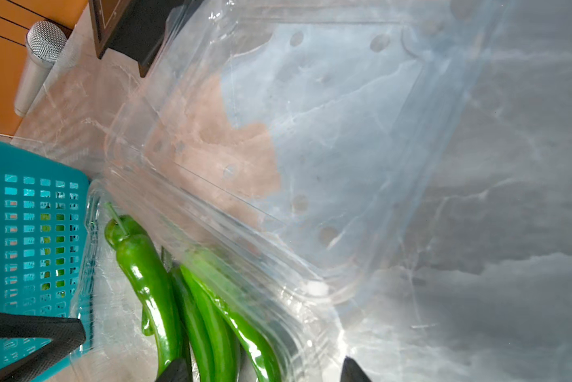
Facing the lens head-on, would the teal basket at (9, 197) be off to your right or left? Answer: right
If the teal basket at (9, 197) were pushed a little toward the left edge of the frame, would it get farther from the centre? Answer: yes
